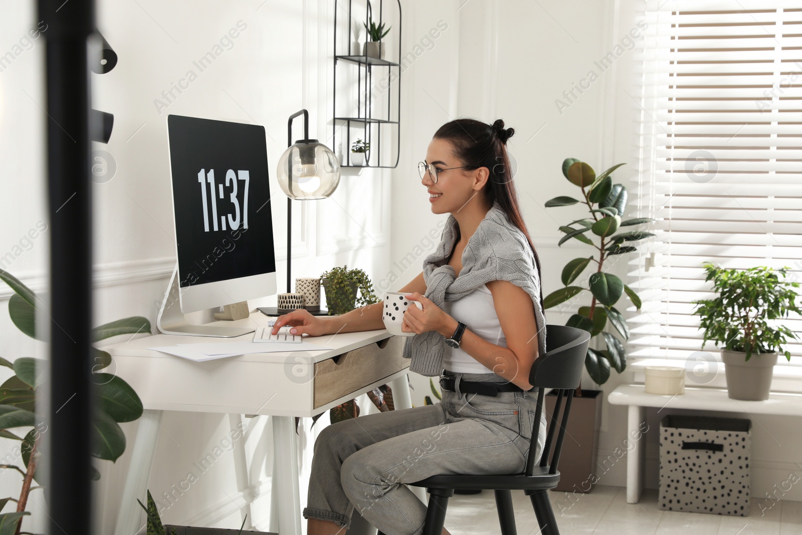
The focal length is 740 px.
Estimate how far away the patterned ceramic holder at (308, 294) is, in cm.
218.2
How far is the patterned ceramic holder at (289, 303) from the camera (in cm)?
211.9
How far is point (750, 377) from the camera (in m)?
3.107
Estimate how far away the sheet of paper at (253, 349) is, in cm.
161.3
